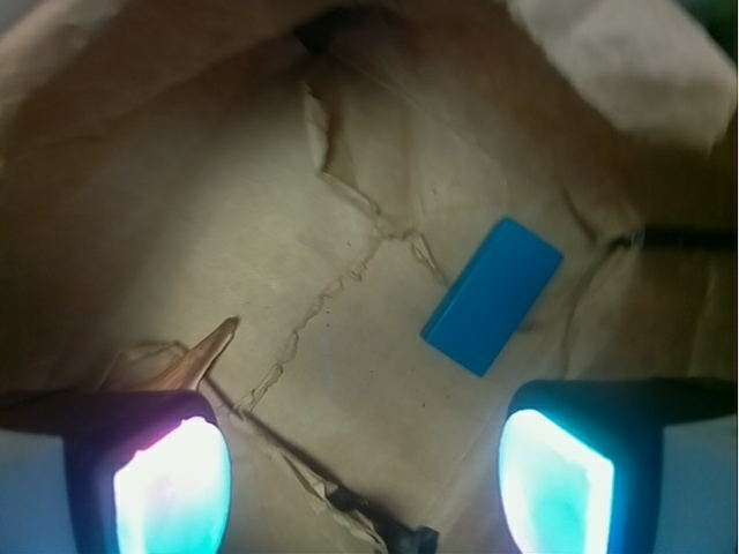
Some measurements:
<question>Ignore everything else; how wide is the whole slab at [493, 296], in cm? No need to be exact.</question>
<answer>3 cm.</answer>
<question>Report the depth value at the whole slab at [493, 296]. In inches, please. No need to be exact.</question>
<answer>6 in.</answer>
